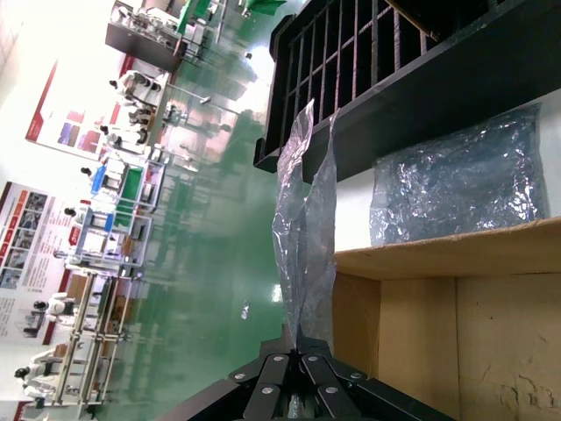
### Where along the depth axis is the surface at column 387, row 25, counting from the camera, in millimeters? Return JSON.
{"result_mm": 520}

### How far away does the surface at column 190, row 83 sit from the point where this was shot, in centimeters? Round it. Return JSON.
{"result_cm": 673}

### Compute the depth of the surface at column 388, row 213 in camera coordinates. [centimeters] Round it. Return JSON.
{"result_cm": 51}

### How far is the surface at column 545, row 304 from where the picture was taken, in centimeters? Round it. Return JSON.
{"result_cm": 34}

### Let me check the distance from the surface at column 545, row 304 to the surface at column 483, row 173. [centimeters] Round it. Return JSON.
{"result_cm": 16}

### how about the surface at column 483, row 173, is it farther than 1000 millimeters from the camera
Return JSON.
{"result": false}

